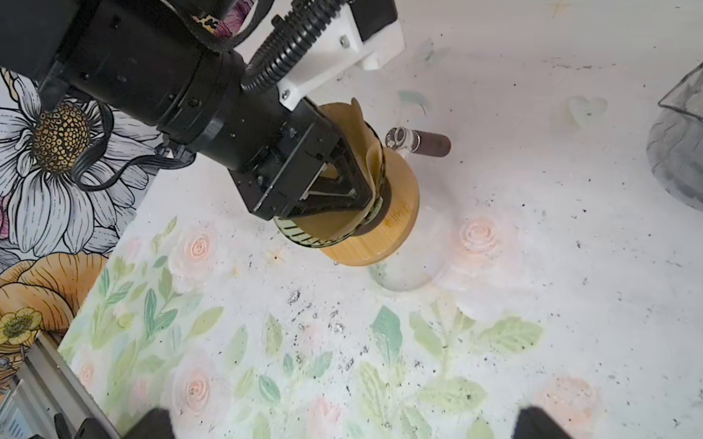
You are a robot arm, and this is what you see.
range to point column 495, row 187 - 42.8 centimeters
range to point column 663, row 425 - 31.5 centimeters
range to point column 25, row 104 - 58.0 centimeters
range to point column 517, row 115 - 44.4 centimeters
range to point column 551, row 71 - 44.3 centimeters
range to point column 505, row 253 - 40.2 centimeters
